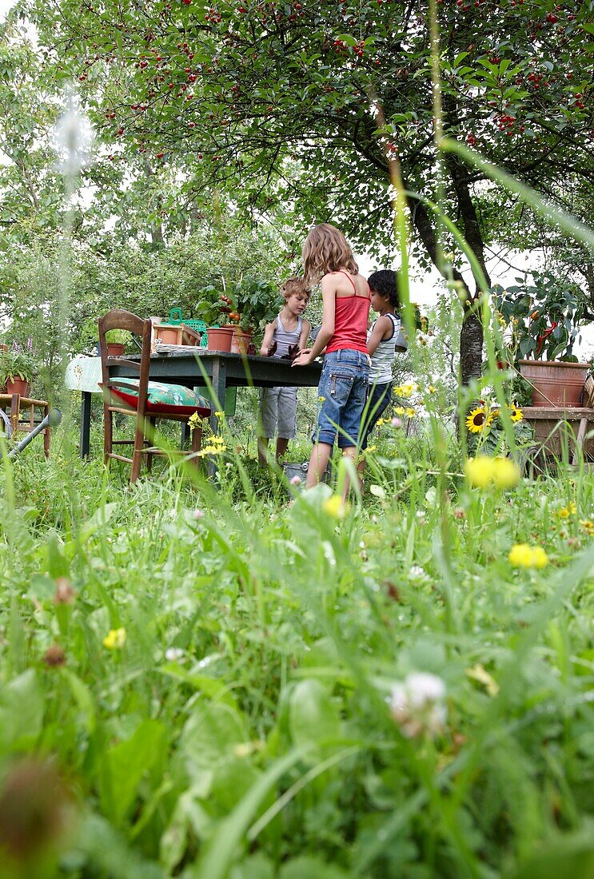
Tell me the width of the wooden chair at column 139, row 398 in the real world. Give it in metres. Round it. Width-wise, the wooden chair at column 139, row 398 comes in at 0.4 m.
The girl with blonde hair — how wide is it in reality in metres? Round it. The real width of the girl with blonde hair is roughly 0.3 m.
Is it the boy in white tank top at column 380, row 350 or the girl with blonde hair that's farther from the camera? Given the boy in white tank top at column 380, row 350 and the girl with blonde hair, the farther one from the lens is the boy in white tank top.
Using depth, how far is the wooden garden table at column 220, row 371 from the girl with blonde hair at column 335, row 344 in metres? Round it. The distance separating the wooden garden table at column 220, row 371 and the girl with blonde hair at column 335, row 344 is roughly 0.6 m.
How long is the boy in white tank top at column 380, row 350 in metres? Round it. Physically, the boy in white tank top at column 380, row 350 is about 1.2 m in length.
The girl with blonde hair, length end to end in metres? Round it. The estimate for the length of the girl with blonde hair is 1.3 m.
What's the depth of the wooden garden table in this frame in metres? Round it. The distance between the camera and the wooden garden table comes out to 4.4 m.
